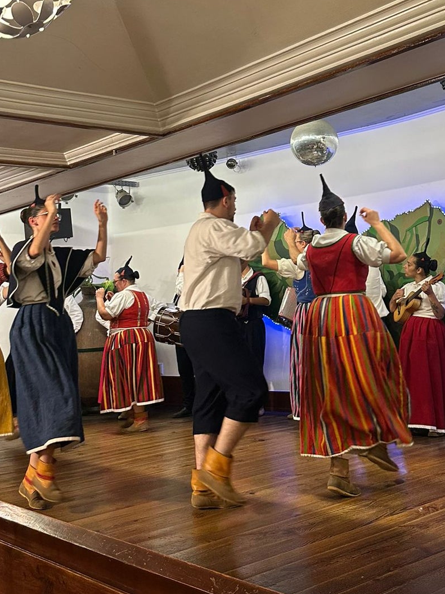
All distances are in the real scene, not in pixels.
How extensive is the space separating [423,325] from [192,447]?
6.44 ft

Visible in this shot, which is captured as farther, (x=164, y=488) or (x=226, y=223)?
(x=164, y=488)

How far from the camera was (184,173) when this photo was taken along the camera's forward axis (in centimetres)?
909

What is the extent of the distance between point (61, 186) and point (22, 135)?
4.69 ft

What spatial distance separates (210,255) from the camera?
3.84 metres

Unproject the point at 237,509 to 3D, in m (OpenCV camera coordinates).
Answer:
(0.07, 1.00, 3.89)

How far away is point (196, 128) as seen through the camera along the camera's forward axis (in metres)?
4.33

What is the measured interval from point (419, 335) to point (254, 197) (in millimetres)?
2971

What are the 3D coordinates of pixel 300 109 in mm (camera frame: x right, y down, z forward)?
(400, -963, 4006)

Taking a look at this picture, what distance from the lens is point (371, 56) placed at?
317 cm

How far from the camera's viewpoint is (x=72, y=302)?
8.79 meters

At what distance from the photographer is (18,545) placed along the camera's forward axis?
125 inches

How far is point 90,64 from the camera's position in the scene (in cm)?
399

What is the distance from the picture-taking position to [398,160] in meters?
7.03

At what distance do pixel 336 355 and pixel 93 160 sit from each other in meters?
2.23

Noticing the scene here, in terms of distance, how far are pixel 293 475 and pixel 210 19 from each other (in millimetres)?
2576

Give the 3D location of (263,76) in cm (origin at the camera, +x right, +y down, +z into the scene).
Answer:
(19, -105, 369)

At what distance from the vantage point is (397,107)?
662 centimetres

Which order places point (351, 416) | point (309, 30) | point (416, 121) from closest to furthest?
1. point (309, 30)
2. point (351, 416)
3. point (416, 121)

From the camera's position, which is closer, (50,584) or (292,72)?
(50,584)

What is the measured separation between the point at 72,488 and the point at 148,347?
10.9 ft

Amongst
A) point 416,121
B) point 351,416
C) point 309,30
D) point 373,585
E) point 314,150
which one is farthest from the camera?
point 416,121
